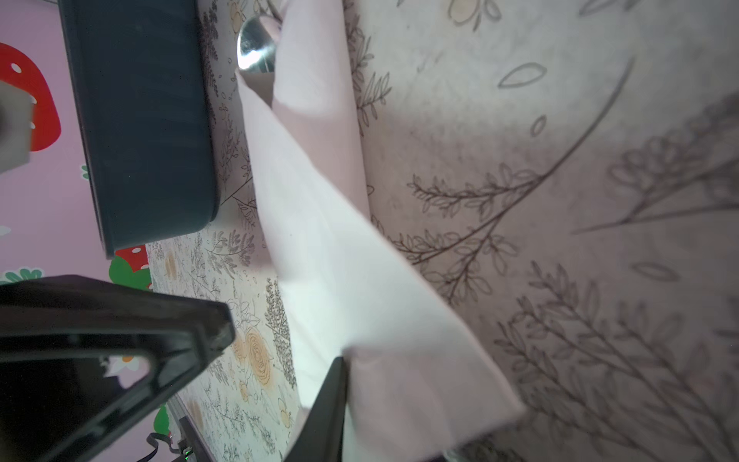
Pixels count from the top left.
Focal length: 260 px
From the lens, the spot at pixel (81, 188) is about 518 millimetres away.
The range from the camera to the spot at pixel (156, 30) is 160 millimetres.
The straight-line distance between the spot at pixel (86, 189) and the spot at pixel (502, 278) is 757 millimetres.
Taking depth into account, the spot at pixel (156, 30) and the spot at pixel (482, 331) are 232 millimetres apart.
